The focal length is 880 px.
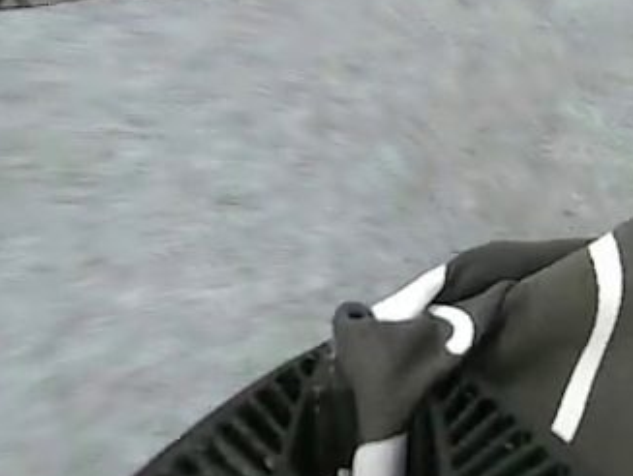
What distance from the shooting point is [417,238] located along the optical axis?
299mm

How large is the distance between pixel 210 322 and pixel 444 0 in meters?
0.18

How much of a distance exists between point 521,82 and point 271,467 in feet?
0.90

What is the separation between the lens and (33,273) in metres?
0.27

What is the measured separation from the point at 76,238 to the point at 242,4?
0.396 feet

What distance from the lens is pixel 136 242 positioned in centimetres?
28.2

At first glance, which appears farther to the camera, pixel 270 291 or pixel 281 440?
pixel 270 291

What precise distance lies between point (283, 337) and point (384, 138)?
90mm

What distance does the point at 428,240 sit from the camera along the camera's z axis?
0.30m

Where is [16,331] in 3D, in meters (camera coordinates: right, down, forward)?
(-0.084, 0.026, 0.260)

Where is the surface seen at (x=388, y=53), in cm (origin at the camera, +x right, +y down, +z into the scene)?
(2.8, -7.3, 34.4)

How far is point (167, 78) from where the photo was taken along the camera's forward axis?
1.047 feet

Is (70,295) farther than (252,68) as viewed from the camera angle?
No

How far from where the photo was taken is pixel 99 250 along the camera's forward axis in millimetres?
279

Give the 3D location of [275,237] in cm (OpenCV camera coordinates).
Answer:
(-1.3, 0.0, 29.1)

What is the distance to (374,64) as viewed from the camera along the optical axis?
34.0 centimetres

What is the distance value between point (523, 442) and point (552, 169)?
23.8cm

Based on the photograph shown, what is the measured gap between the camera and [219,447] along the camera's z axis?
0.342 ft

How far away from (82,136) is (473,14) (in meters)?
0.17

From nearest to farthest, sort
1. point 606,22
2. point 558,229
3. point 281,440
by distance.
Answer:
point 281,440, point 558,229, point 606,22

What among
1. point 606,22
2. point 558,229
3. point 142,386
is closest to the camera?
point 142,386

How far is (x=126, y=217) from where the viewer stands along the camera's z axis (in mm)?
286
